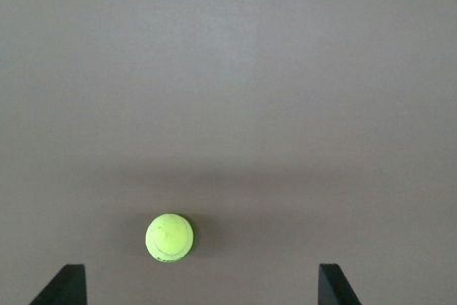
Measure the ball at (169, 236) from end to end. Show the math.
Real size ≈ 6.4 cm
Edge pixels: (169, 213), (169, 261)
Size in the image = 261 − 213 = 48 px
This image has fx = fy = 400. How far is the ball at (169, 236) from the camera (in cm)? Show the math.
Depth = focal length × real size / size in the image = 400 × 6.4 / 48 = 53.3 cm
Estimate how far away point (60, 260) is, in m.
0.59
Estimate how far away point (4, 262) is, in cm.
58.9
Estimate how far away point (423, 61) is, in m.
0.57
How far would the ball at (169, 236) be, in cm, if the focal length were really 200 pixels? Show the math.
Depth = focal length × real size / size in the image = 200 × 6.4 / 48 = 26.7 cm
